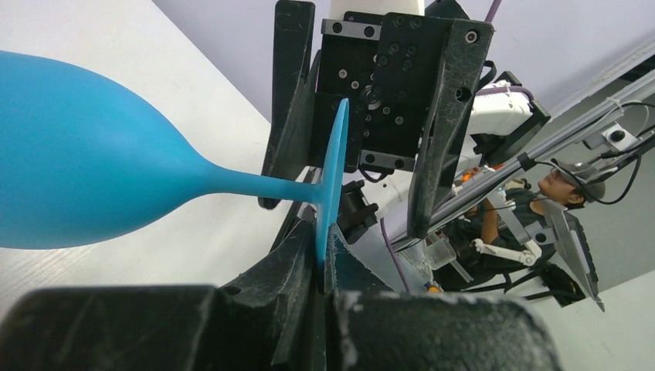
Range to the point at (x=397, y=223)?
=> 916 mm
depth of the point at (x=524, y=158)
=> 764 mm
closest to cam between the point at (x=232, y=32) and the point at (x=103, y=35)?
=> the point at (x=103, y=35)
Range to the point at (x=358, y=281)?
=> 81 mm
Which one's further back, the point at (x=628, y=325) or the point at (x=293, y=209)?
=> the point at (x=628, y=325)
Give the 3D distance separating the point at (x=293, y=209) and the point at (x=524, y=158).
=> 542 mm
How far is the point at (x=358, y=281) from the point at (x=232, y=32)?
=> 812 mm
